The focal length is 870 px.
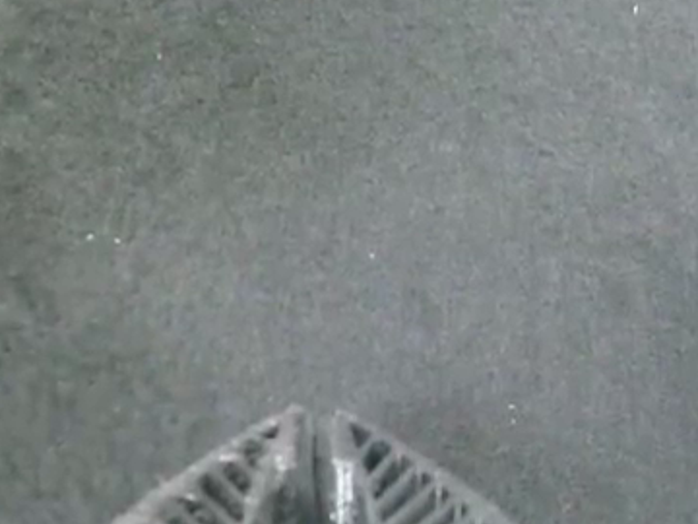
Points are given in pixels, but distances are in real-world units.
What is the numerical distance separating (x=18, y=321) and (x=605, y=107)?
0.151 m

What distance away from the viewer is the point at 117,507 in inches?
6.50

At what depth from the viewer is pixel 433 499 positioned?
0.367 ft

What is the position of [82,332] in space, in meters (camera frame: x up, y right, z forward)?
(-0.014, -0.052, 0.176)

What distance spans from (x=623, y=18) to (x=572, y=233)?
0.230 feet

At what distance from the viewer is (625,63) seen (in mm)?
236

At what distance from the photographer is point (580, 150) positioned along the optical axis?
0.221 metres

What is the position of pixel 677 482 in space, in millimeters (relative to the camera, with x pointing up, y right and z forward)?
(-51, 75, 194)

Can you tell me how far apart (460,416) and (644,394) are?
0.047 m

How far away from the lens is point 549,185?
0.215 meters

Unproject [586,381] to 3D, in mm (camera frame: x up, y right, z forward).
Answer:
(-28, 55, 198)

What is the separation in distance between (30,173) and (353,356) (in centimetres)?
7.6

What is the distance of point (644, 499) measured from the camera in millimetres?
190

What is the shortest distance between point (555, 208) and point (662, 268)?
31 millimetres

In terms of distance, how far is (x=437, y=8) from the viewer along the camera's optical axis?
228 mm

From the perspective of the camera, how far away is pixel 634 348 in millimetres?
204

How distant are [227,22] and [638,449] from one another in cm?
13.8

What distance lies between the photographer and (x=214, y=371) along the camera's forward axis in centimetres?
17.9
